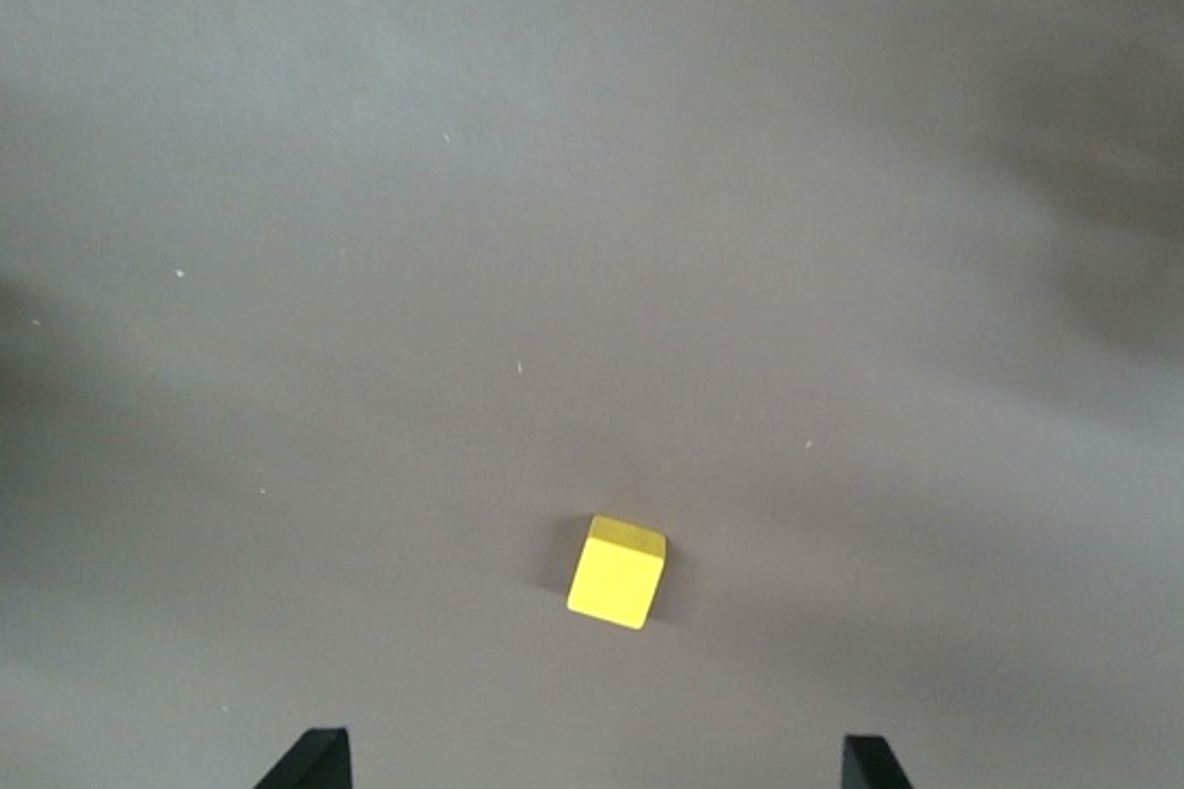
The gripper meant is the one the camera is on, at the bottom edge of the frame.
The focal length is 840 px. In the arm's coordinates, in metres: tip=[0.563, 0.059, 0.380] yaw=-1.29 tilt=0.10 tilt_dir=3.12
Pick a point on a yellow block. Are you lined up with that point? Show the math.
Yellow block: pixel (623, 554)
Where the gripper would land: (655, 415)
Gap right in the picture ≈ -0.020 m
Gap up in the picture ≈ -0.080 m
Picture right, in the arm's axes = (cos(yaw), sin(yaw)) = (cos(-1.29), sin(-1.29)) = (0.277, -0.961)
Picture up, in the arm's axes = (-sin(yaw), cos(yaw)) = (0.961, 0.277)
Move = gap right × picture right + gap up × picture up = -0.020 × (0.277, -0.961) + (-0.080) × (0.961, 0.277) = (-0.082, -0.003) m
New position = tip + move = (0.563, 0.059) + (-0.082, -0.003) = (0.481, 0.056) m
Distance to move = √((-0.082)² + (-0.003)²) = 0.082 m
Lined up (within 0.02 m)? 0.082 ≥ 0.02, so no
